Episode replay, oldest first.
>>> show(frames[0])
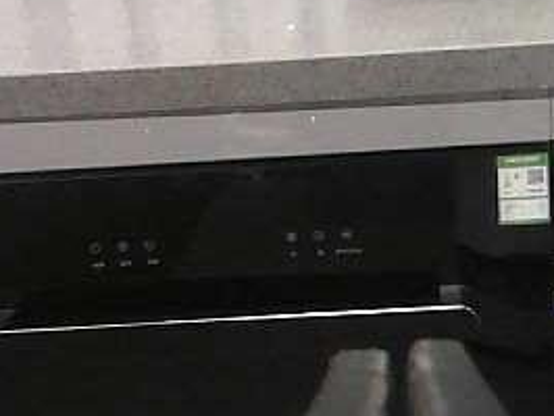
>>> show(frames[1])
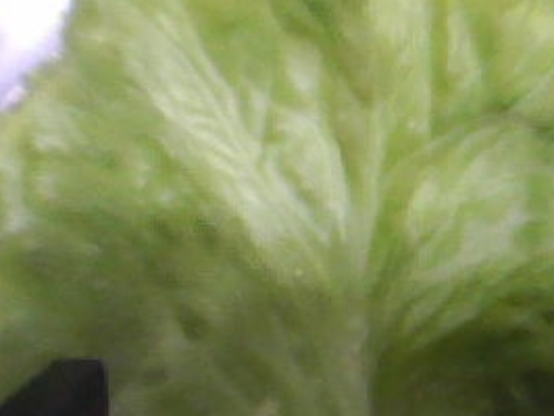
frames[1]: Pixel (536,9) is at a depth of 11.4 cm.
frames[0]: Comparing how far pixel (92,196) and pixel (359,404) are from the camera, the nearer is pixel (359,404).
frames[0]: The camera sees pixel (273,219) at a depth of 91.2 cm.
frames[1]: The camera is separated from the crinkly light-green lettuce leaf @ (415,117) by 11.7 cm.
